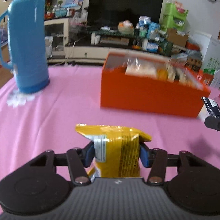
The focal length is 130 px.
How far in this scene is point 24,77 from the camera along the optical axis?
309 millimetres

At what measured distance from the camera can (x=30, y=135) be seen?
228 mm

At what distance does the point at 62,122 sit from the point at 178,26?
2.03 metres

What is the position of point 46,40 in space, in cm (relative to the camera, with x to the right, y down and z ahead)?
(-86.3, -92.1, 134.0)

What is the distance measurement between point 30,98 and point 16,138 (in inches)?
5.83

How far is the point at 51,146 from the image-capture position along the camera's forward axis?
0.22 meters

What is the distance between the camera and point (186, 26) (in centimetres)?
148.8

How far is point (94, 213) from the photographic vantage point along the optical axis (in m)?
0.04

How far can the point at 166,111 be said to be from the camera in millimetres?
300

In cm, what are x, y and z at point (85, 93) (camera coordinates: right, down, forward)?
(-7.2, -4.7, 36.0)

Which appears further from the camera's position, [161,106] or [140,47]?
[140,47]

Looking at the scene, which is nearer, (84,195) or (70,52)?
(84,195)

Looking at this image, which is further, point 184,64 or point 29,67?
point 184,64

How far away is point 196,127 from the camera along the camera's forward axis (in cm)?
28.5

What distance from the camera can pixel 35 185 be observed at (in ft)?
0.15

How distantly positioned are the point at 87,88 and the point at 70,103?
0.276ft

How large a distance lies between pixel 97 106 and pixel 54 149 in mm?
154

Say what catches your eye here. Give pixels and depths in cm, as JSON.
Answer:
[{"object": "navy packet", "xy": [212, 106], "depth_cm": 17.9}, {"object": "yellow snack packet", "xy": [115, 149], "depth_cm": 11.7}, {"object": "orange box", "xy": [149, 94], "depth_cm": 27.1}, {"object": "tall blue thermos", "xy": [25, 49], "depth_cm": 27.0}]
